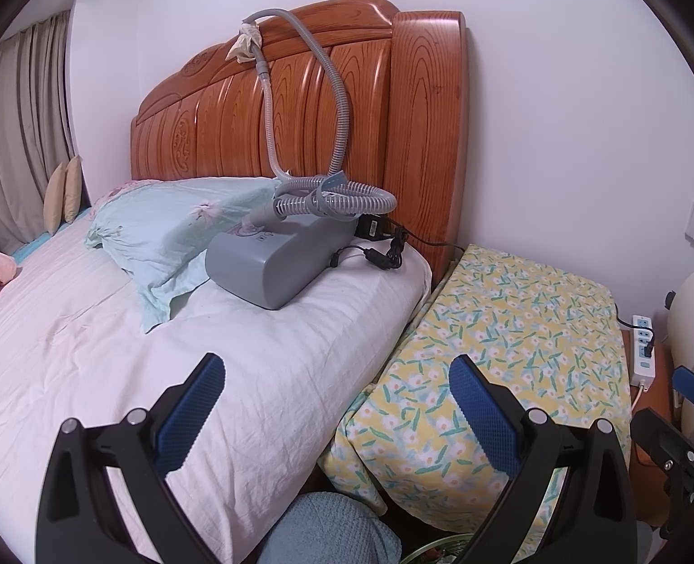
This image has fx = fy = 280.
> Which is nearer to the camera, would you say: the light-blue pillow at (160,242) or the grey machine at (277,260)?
The grey machine
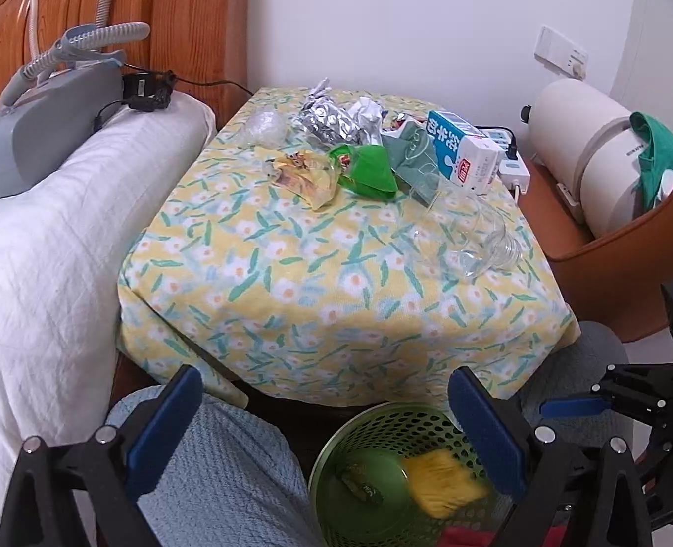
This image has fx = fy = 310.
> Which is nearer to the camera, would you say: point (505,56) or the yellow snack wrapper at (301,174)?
The yellow snack wrapper at (301,174)
